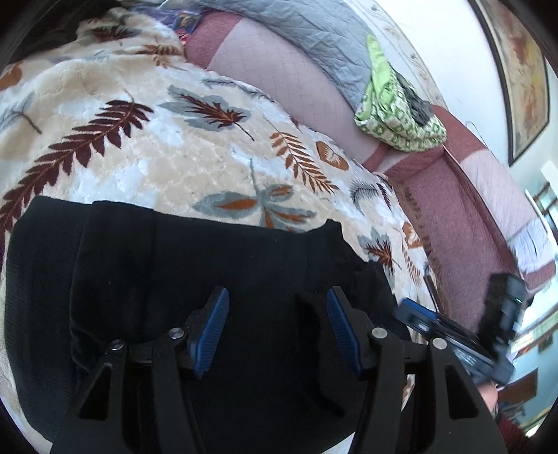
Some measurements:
> How far does the point at 216,377 lie from the point of view of this shot?
roughly 103 mm
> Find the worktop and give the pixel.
No worktop in view, so I can't say.
> At which pixel can you see a cream leaf-print blanket, and how far away, in millimetres?
146,146, 163 mm
